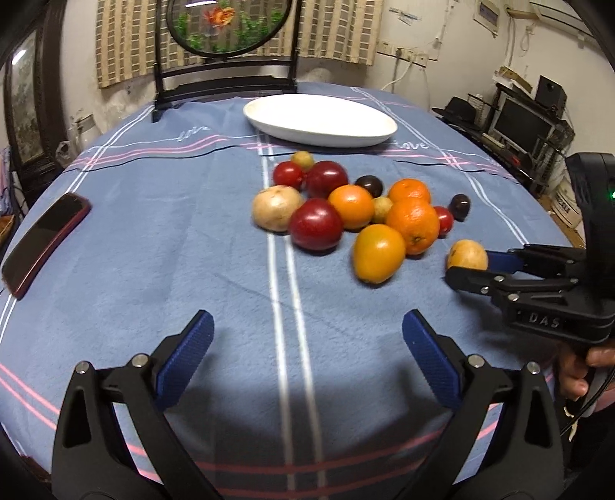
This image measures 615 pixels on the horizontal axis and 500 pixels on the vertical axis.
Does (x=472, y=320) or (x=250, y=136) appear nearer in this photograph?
(x=472, y=320)

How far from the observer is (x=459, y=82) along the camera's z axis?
1038 mm

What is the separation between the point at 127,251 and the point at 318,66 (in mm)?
1263

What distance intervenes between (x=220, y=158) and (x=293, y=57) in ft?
1.33

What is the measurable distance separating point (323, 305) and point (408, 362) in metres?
0.07

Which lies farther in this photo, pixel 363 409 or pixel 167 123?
pixel 167 123

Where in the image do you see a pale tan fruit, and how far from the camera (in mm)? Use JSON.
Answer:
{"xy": [277, 208], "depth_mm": 178}

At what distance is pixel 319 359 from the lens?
0.12 meters

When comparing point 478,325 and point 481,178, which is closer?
point 478,325

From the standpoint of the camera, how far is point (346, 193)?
0.612 feet

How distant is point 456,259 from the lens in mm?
162

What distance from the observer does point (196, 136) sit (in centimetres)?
30.4

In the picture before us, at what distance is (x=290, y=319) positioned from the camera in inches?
5.42

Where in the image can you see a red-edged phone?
(46, 246)

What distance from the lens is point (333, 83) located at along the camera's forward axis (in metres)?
1.06

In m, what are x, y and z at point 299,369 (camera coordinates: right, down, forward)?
(-0.004, 0.068, 0.115)

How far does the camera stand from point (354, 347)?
12.8 cm

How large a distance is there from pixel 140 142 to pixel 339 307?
16.14 inches

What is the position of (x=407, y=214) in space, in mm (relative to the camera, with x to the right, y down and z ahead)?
(75, -22, 167)
